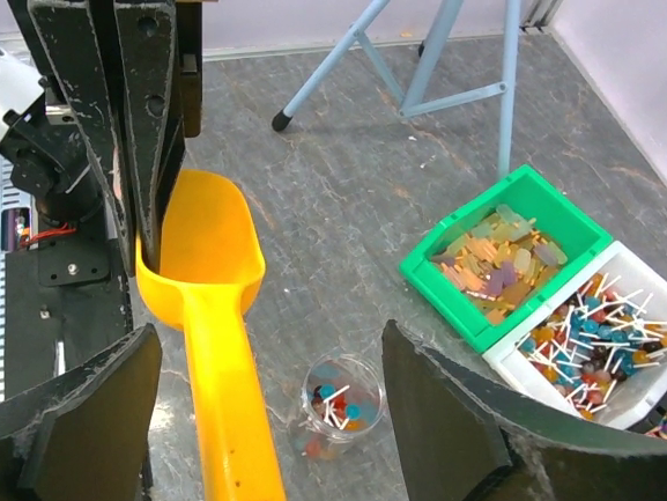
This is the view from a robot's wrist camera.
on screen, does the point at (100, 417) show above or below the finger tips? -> Below
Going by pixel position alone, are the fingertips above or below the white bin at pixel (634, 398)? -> Above
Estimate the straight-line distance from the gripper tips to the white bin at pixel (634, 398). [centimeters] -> 44.1 cm
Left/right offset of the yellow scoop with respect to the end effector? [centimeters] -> Left 3.0 cm
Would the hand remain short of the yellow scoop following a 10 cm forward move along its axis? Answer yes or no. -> No
